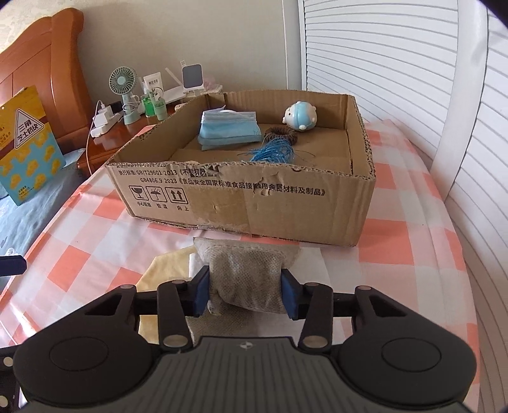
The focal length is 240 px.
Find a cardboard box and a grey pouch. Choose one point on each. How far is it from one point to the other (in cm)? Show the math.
Cardboard box: pixel (286, 203), depth ≈ 17.9 cm
Grey pouch: pixel (246, 280), depth ≈ 13.8 cm
Offset across the image ≈ 5.6 cm
Depth offset = 17.9 − 13.8 = 4.1 cm
Distance = √(offset across the image² + depth offset²) = √(5.6² + 4.1²) = 6.9 cm
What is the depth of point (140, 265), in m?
0.216
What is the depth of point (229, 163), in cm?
17.1
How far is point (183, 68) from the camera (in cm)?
61.4
